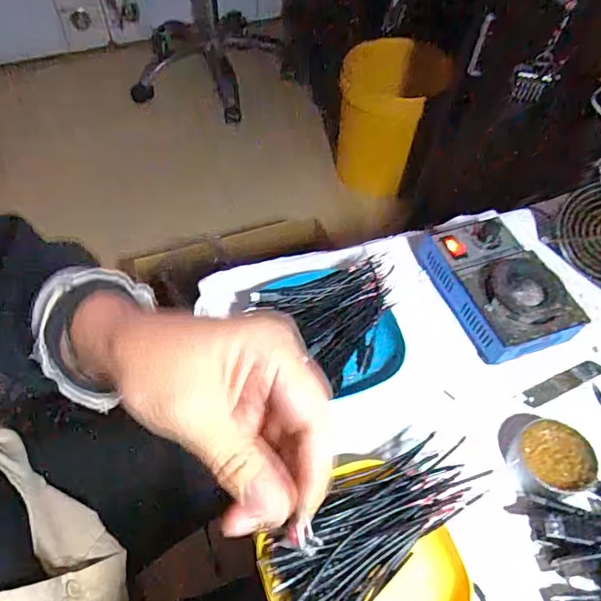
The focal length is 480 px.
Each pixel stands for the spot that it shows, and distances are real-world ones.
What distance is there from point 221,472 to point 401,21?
115.5cm

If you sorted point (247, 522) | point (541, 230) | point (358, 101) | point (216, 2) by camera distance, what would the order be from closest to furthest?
1. point (247, 522)
2. point (541, 230)
3. point (358, 101)
4. point (216, 2)

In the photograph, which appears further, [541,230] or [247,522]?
[541,230]

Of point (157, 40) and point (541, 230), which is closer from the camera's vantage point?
point (541, 230)

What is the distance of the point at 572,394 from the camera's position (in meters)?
0.47

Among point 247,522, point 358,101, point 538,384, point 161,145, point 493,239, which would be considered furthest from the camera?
point 161,145

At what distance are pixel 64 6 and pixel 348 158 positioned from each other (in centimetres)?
104.6

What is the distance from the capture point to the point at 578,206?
0.53 m

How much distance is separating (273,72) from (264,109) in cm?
10.8

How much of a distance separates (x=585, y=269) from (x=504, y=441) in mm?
228

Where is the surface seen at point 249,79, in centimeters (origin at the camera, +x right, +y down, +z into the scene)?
(-14.6, -60.5, 137.6)

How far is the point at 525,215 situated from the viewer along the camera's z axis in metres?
0.62

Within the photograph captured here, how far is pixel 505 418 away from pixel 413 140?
946 mm

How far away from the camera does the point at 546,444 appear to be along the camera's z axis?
0.42 m

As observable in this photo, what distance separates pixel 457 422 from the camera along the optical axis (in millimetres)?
443

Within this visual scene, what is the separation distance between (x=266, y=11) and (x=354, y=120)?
40.5cm

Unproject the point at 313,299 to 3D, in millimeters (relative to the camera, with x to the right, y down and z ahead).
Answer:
(12, 1, 473)

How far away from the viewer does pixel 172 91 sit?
4.955ft

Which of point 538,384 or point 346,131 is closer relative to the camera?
point 538,384

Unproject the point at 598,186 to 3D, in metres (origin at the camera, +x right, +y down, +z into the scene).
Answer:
(0.293, -0.110, 0.505)

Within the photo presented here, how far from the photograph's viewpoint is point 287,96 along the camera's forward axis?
139.2 cm

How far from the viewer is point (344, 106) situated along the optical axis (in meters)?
1.32

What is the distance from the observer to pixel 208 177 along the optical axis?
64.03 inches
